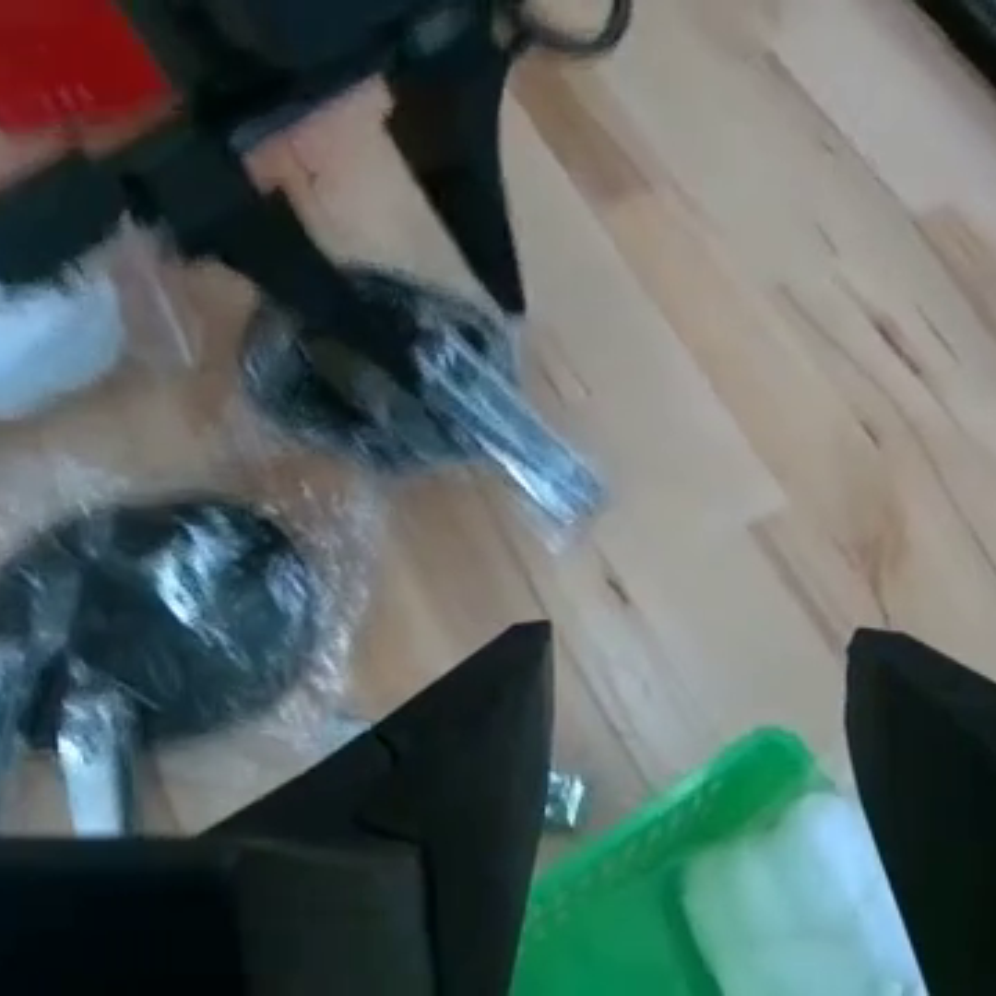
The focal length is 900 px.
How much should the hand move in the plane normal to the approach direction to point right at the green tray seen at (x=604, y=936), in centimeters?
Left: 1.4 centimeters and down: 14.7 centimeters.
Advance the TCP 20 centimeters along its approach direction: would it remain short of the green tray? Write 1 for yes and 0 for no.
0
